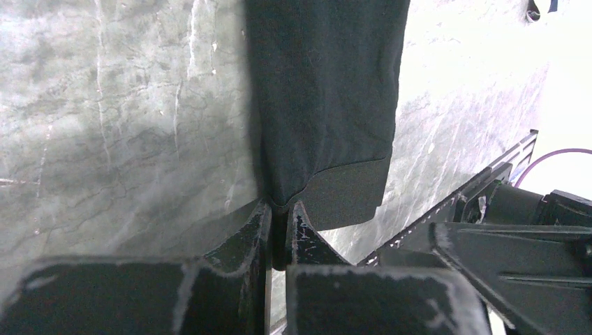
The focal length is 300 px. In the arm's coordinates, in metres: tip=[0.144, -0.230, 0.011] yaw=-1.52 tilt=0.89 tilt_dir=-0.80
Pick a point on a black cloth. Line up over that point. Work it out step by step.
Black cloth: at (325, 43)
Spot straight below the gripper: (272, 199)
Error right in the picture ≈ 0.031 m
Error up in the picture ≈ 0.076 m
Picture right, in the arm's axes = (cos(yaw), sin(yaw)) = (cos(-1.52), sin(-1.52)) = (0.051, -0.999)
Picture up, in the arm's axes = (-sin(yaw), cos(yaw)) = (0.999, 0.051)
Move = error right × picture right + error up × picture up = 0.031 × (0.051, -0.999) + 0.076 × (0.999, 0.051) = (0.078, -0.027) m
New position = tip + move = (0.144, -0.230) + (0.078, -0.027) = (0.222, -0.257) m
Distance to move = √(0.078² + (-0.027)²) = 0.083 m
Lined up already (within 0.02 m)? 0.083 ≥ 0.02, so no
